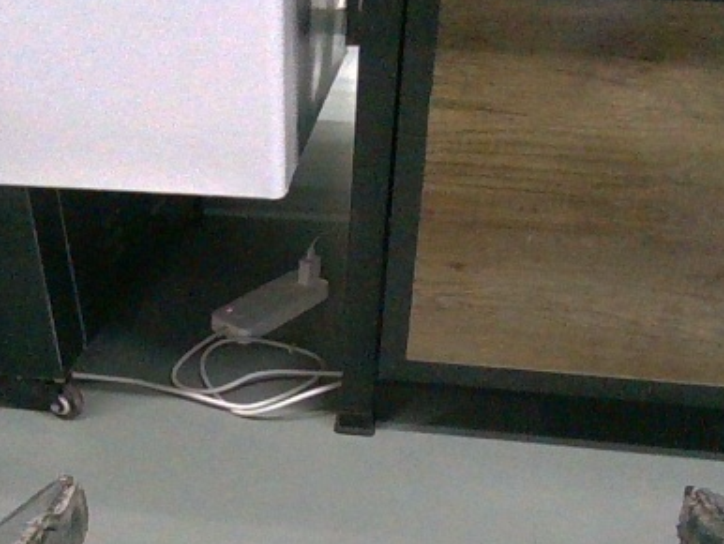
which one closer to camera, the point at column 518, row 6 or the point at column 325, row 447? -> the point at column 518, row 6
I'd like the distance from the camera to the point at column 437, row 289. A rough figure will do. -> roughly 86 centimetres
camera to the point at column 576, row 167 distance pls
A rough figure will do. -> roughly 78 centimetres
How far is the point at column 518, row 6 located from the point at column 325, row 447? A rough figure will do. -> roughly 54 centimetres
